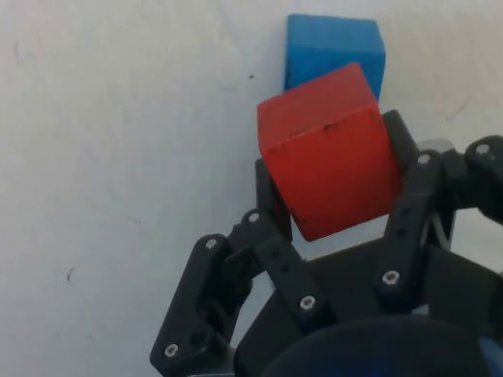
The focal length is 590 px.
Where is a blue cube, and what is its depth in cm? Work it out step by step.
Location: (333, 50)
Endpoints: (285, 51), (385, 60)
Apparent span = sqrt((385 - 285)^2 + (60 - 51)^2) = 100 px
Actual span ≈ 4.9 cm
Distance from the camera = focal length * actual span / apparent span = 590 * 4.9 / 100 = 28.9 cm
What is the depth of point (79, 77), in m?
0.354
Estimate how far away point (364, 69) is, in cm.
29.0
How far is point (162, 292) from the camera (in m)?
0.459
